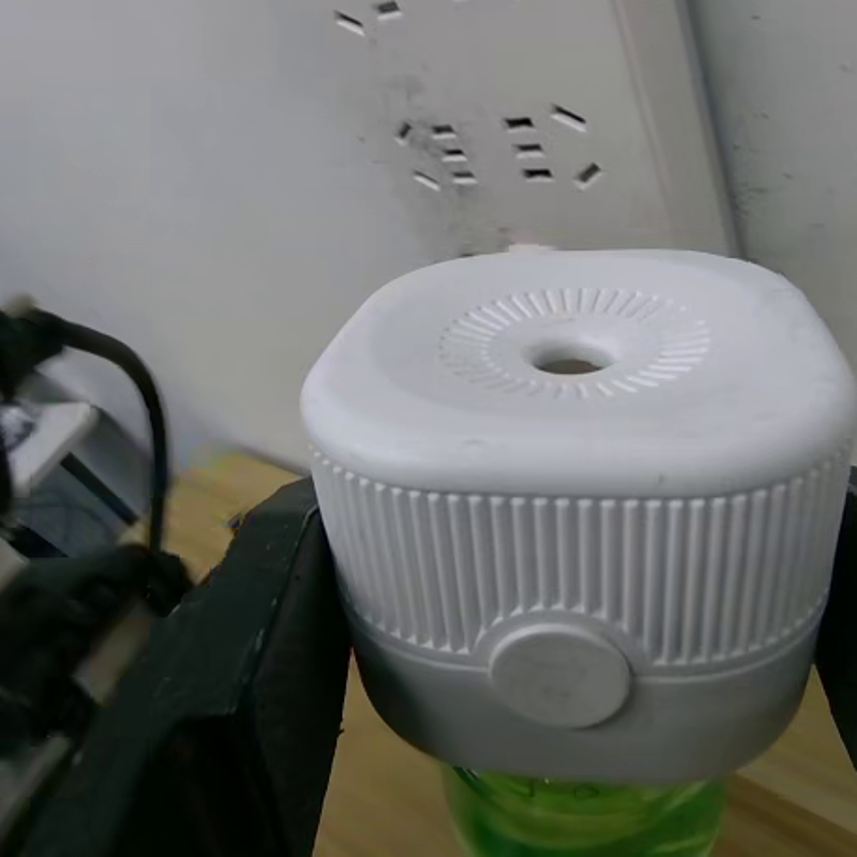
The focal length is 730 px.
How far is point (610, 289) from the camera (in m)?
0.096
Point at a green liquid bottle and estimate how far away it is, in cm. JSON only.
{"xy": [502, 814], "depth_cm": 8.9}
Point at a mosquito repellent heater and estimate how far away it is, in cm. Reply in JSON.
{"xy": [581, 453], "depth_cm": 6.1}
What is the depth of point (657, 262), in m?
0.099
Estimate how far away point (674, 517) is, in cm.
6.1
